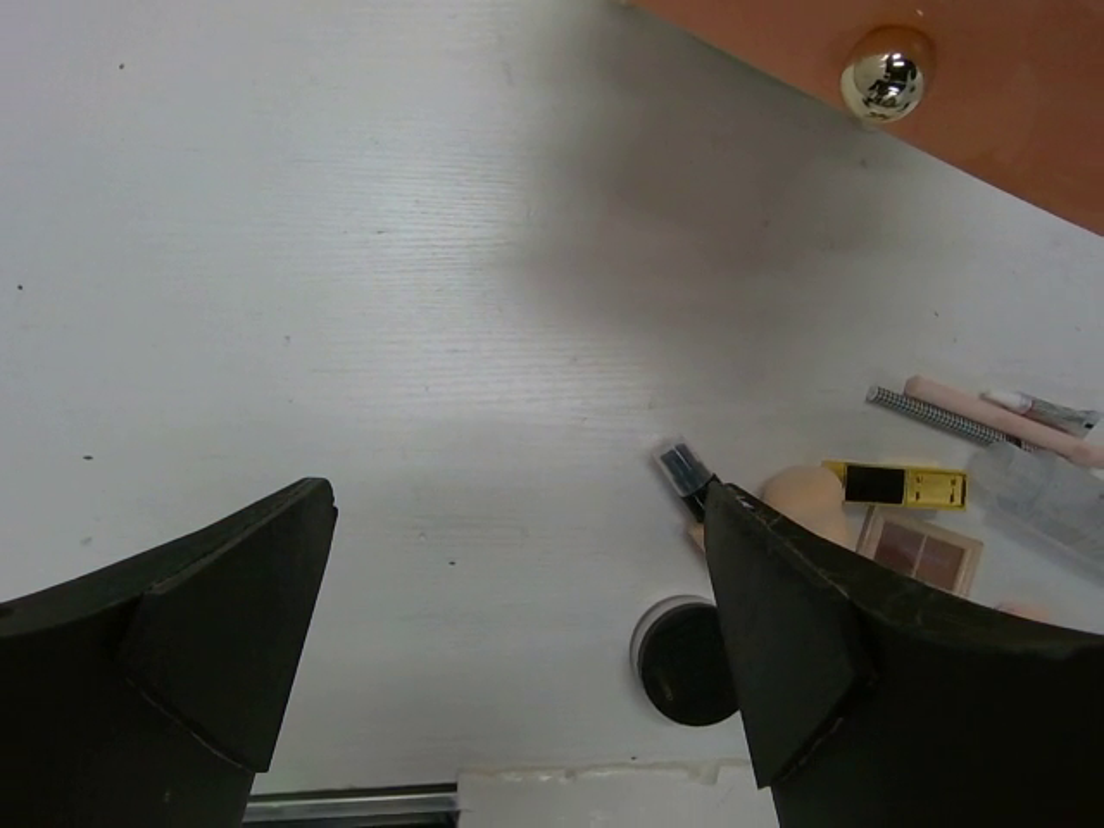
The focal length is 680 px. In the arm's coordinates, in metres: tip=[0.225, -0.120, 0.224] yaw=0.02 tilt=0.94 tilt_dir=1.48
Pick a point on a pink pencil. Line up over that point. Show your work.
Pink pencil: at (925, 388)
Going straight down, the gripper lands at: (471, 468)
Gap right in the picture ≈ 0.259 m
Gap up in the picture ≈ 0.046 m
Picture right, in the arm's axes = (cos(yaw), sin(yaw)) = (cos(0.02), sin(0.02)) = (1.000, 0.020)
Picture up, in the arm's axes = (-sin(yaw), cos(yaw)) = (-0.020, 1.000)
Move = gap right · picture right + gap up · picture up = 0.259 · (1.000, 0.020) + 0.046 · (-0.020, 1.000) = (0.258, 0.051) m
Target = tip + move = (0.225, -0.120) + (0.258, 0.051) = (0.483, -0.069) m
Distance to move = √(0.258² + 0.051²) = 0.263 m
Lined up to begin with (within 0.02 m)? 0.263 ≥ 0.02, so no
